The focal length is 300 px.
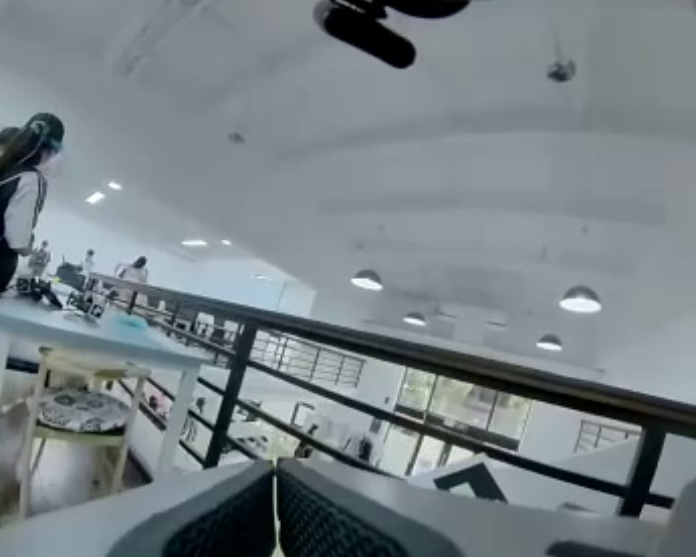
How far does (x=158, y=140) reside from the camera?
10.504ft

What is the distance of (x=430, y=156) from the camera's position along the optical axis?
3.909 metres

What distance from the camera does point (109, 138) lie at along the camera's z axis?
273.8 centimetres

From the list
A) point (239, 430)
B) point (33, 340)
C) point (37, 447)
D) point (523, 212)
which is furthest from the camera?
point (239, 430)

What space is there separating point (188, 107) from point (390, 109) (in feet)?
8.186

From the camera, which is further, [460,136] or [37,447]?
[460,136]

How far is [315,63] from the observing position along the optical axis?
9.311 ft

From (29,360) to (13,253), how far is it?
613mm

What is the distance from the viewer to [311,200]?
17.045 ft

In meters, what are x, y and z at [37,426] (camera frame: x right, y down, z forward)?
(-0.952, 0.451, 0.565)

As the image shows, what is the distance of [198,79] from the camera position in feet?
9.846

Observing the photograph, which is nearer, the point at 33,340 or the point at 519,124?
the point at 33,340

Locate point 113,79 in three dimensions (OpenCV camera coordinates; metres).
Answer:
(-2.511, -2.432, 2.572)

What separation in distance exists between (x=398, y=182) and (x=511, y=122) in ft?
5.878

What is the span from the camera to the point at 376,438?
305.22 inches

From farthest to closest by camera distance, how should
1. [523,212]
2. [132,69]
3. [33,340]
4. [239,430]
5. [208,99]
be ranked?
1. [239,430]
2. [523,212]
3. [208,99]
4. [132,69]
5. [33,340]

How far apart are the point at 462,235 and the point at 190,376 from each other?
513.9 centimetres

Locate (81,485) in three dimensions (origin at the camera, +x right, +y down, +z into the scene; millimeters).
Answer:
(-1137, 910, 820)

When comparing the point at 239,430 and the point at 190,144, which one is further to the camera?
the point at 239,430

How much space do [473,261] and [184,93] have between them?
554.8cm

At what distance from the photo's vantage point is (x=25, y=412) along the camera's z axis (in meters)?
1.072

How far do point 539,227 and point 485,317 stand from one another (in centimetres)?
269.9

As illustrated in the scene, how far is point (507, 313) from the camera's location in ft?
21.355
